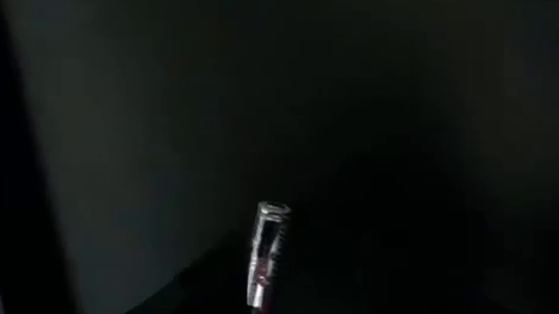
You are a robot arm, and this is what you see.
What distance separates point (474, 10) from the camera in centimetres?

10.1 centimeters

For this image, determine the depth of the silvery battery seen at (268, 249). Use centimetres.

11.6 centimeters

Looking at this photo, is point (217, 220) or point (517, 305) farther from where the picture was taken?

point (217, 220)

Where along the depth axis is point (191, 14), counting from the camera in centimetres?

12.3 centimeters

Which would the camera see as farther away: point (495, 161) or point (140, 36)?

point (140, 36)

Compute the depth of point (66, 181) in camera coordinates. Use centimetres.

14.1 centimeters

